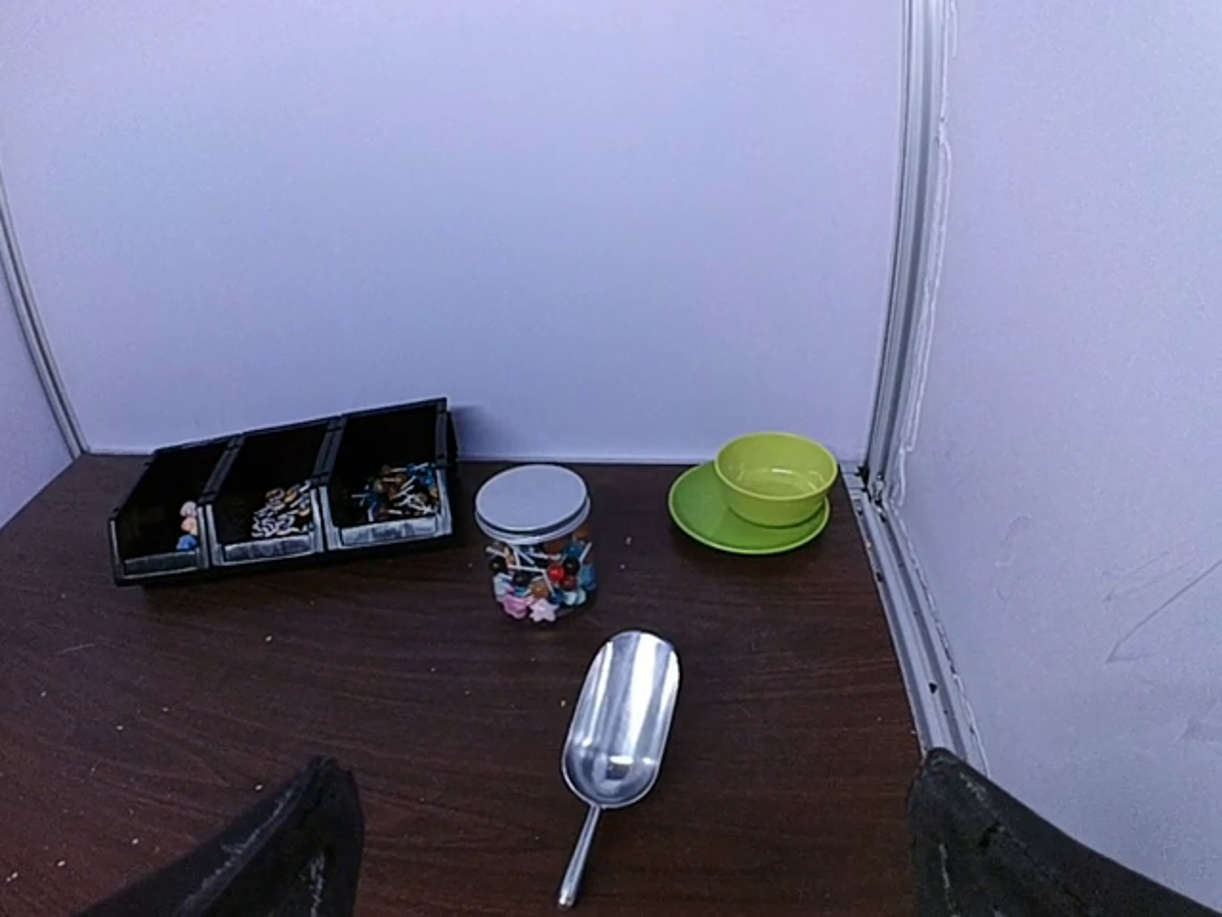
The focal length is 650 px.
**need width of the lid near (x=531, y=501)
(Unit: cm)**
8.4 cm

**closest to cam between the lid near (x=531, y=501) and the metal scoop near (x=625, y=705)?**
the metal scoop

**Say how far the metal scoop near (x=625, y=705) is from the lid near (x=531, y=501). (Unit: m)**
0.171 m

